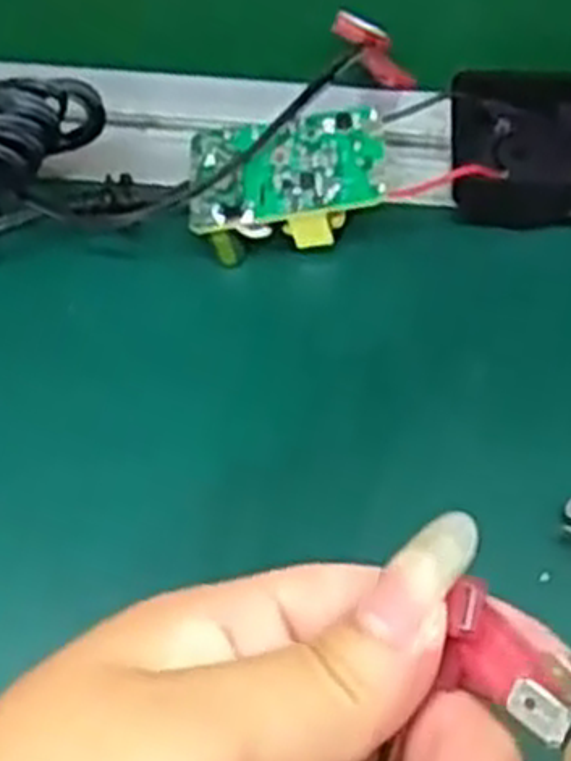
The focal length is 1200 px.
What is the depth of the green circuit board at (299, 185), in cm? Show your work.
Endpoints: (189, 180), (383, 180)
Physical size ≈ 5.1 cm
Size in pixels = 383 - 189 = 194 px
Distance from the camera = focal length · physical size / size in pixels = 1200 · 5.1 / 194 = 31.5 cm
